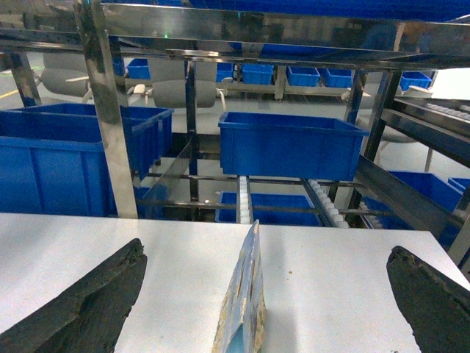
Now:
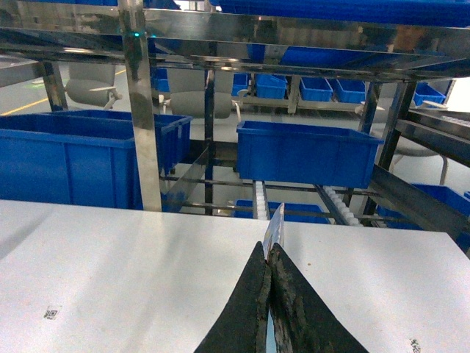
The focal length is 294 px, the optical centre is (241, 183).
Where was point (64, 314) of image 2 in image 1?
hidden
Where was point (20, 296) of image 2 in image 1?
out of view
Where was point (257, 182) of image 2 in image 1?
[241, 178]
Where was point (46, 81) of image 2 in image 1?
[15, 73]
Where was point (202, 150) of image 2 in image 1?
[185, 143]
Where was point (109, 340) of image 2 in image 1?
out of view
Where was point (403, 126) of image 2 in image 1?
[389, 116]
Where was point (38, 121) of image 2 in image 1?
[8, 120]
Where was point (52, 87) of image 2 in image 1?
[22, 80]
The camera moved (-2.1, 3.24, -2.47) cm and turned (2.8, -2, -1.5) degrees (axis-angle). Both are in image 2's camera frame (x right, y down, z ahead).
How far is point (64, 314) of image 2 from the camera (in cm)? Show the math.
Match in image 1: hidden, so can't triangulate
Estimated depth ≈ 37.0 cm
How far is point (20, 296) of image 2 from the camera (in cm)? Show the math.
Match in image 1: out of view, so can't triangulate
Estimated depth ≈ 39.0 cm
